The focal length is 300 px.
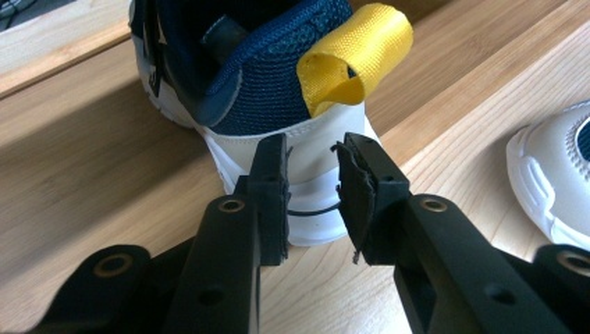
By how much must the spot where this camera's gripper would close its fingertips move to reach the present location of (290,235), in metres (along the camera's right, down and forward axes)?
(-0.012, 0.028, 0.040)

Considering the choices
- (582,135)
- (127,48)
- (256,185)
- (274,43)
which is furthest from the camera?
(127,48)

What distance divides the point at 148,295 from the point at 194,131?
152 mm

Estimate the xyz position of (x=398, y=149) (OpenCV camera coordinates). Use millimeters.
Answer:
(65, -10, 188)

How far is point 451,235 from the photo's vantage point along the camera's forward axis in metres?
0.06

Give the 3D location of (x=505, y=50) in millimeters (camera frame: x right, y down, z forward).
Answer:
(160, -87, 226)

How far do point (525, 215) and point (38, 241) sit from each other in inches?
10.76

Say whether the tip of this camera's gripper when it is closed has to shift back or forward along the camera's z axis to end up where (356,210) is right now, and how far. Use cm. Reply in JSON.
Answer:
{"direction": "back", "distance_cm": 2.1}

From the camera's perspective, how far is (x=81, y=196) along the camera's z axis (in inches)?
7.07

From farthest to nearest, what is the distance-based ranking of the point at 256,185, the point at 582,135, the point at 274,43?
the point at 582,135, the point at 274,43, the point at 256,185

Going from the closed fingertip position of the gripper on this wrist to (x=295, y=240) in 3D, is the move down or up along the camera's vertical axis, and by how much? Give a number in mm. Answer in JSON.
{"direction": "down", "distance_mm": 31}

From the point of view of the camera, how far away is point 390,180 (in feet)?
0.27

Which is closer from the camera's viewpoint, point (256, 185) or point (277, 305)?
point (256, 185)

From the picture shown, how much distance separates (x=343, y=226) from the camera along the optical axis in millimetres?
152

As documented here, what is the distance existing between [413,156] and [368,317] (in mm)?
98

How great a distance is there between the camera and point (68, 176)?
7.34 inches

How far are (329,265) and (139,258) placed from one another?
11.3 cm

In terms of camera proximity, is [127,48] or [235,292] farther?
[127,48]

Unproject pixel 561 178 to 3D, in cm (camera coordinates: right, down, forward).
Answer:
(11.9, 0.5, 13.2)

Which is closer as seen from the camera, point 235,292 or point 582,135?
point 235,292

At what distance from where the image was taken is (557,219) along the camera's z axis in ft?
0.45

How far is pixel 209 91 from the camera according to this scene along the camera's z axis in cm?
11.9

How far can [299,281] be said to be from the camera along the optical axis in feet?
0.51

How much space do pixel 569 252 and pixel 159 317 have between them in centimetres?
8.7

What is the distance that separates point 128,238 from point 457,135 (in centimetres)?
20.8

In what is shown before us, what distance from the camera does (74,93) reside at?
0.717ft

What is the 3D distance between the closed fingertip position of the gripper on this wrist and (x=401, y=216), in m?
0.04
